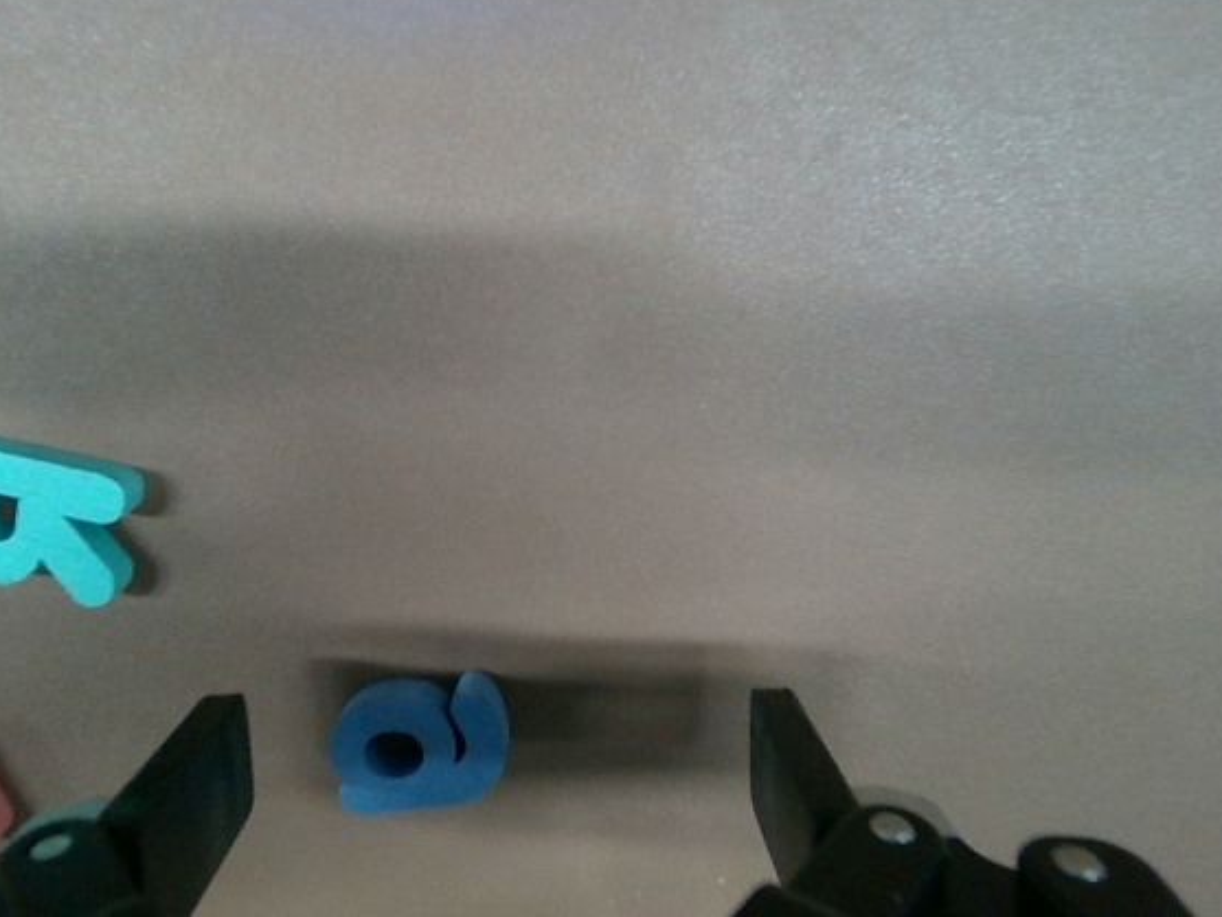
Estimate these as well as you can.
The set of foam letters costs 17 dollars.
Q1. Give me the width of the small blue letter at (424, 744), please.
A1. 0.034 m

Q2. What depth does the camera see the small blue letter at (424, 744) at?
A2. 0.157 m

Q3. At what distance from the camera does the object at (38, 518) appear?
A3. 0.151 m

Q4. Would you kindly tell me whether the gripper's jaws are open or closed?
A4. They are open.

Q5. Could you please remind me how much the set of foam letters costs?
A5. 17 dollars.

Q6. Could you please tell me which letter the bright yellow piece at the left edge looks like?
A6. It's turquoise, not yellow, and looks like an R.

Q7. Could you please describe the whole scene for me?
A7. A plain greyish-brown surface carries a small blue letter-shaped piece near the bottom and a turquoise letter R cut off by the left edge. The black jaws of a gripper reach in from the bottom corners, and a bit of something reddish shows at the lower left. Soft shadows fall across the surface, and much of it is empty.

